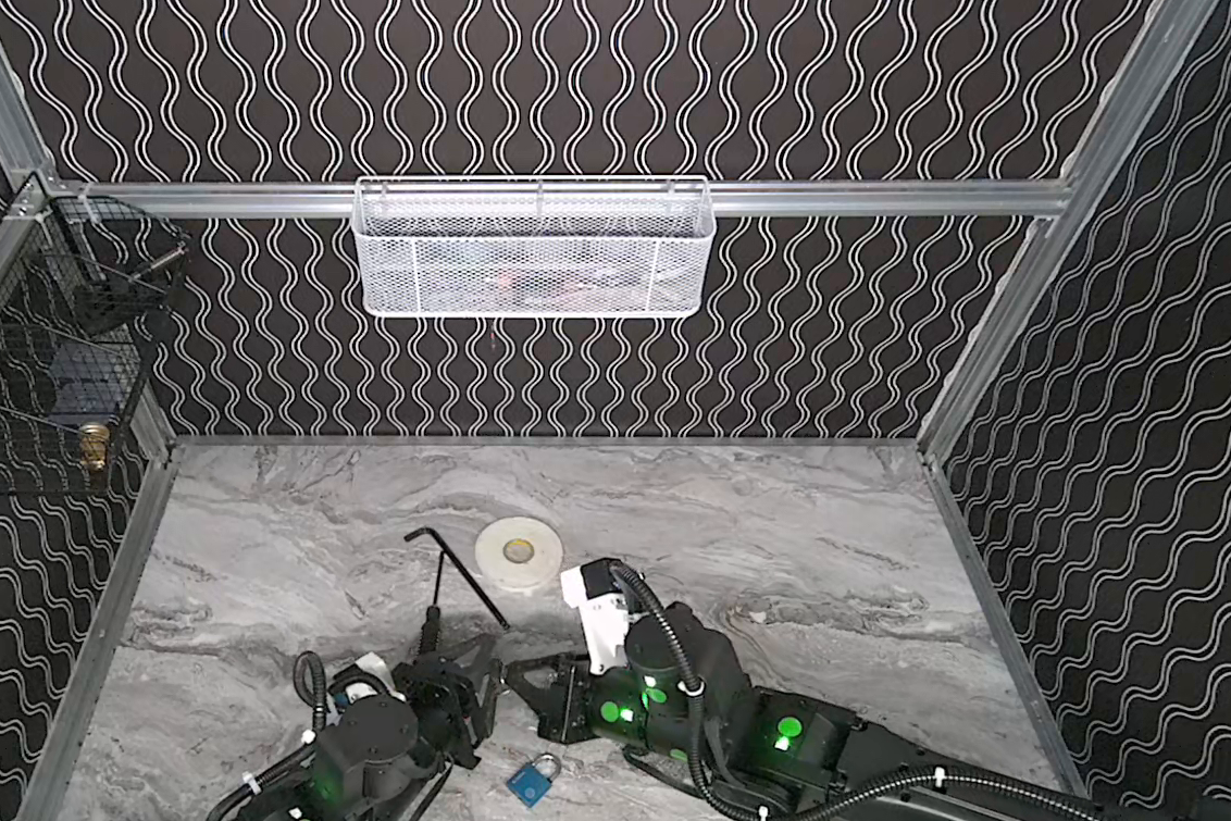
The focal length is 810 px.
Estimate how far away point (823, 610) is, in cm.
104.1
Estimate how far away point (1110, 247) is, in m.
0.903
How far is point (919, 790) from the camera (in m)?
0.492
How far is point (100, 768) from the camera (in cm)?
90.8
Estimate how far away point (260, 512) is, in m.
1.143
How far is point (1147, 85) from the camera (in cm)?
83.2
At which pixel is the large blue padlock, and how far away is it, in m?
(529, 784), 0.890 m
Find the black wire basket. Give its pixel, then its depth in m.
(42, 373), 0.947 m
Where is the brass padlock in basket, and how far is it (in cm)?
(94, 435), 82.5 cm
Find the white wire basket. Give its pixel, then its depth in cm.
(547, 235), 60.4 cm
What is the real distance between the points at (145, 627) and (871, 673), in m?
0.900
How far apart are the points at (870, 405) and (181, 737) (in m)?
1.049
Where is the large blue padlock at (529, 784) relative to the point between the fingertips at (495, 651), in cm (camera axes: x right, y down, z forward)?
3.6, 16.4, 12.0
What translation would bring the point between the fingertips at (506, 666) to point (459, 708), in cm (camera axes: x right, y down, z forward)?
-3.9, 2.8, -4.1
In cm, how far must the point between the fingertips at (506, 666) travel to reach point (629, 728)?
14.5
